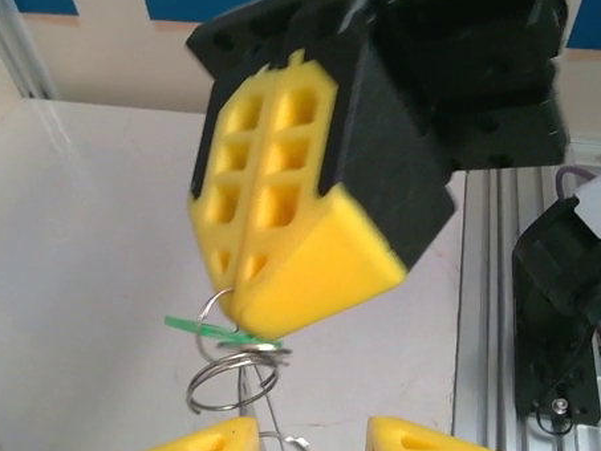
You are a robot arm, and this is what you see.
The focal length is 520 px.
> Estimate the camera's range to the spot at pixel (491, 70). Use m. Return JSON.
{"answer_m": 0.134}
> distance camera the spot at pixel (312, 360)
Use m. Return JSON.
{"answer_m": 0.507}
> As seen in the photo, which lies farther from the camera: the spot at pixel (15, 344) or the spot at pixel (539, 138)? Return JSON.
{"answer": "spot at pixel (15, 344)"}
